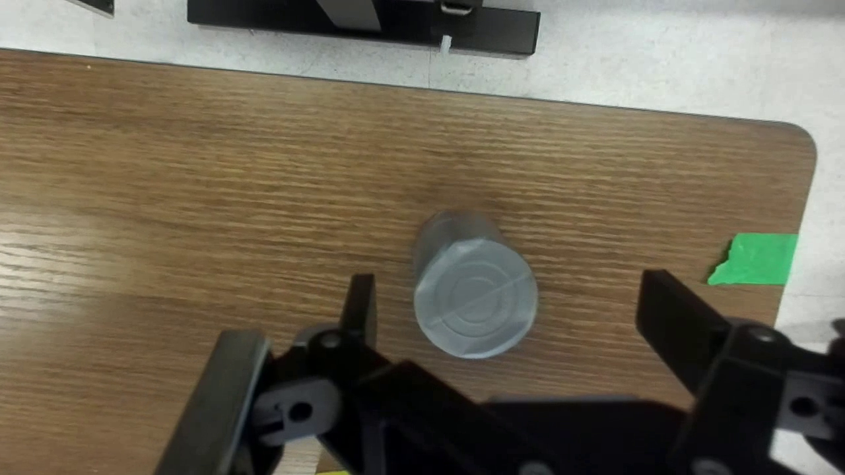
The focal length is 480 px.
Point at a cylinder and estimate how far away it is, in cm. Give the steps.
Position in the image: (476, 284)
Edges: (416, 286), (535, 282)
Apparent size = √((535 − 416)² + (286 − 282)²) = 119 px
Real size ≈ 4.3 cm
Distance from the camera = focal length × real size ÷ apparent size = 480 × 4.3 ÷ 119 = 17.3 cm
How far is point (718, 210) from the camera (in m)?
0.227
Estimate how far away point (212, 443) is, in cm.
8.3
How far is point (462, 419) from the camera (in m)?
0.082
